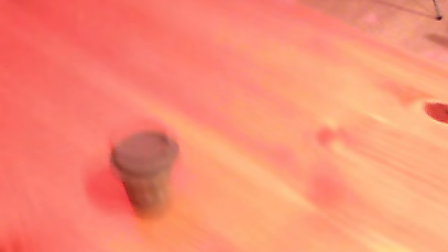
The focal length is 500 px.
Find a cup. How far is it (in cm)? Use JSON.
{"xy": [143, 157], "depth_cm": 24.2}
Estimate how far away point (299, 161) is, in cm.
29.7
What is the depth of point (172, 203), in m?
0.27
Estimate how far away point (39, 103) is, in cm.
32.7
